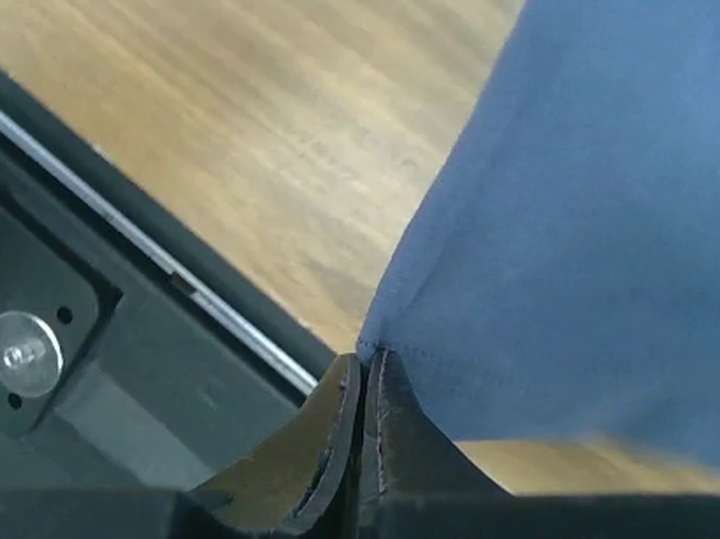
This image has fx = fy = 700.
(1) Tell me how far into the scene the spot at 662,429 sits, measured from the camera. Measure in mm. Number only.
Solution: 182
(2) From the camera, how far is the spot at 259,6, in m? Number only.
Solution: 0.197
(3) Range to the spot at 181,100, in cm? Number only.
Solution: 21.0
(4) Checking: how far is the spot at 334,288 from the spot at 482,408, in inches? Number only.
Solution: 2.2
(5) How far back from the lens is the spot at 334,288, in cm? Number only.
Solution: 20.6
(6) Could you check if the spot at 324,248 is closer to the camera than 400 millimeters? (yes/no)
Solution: yes
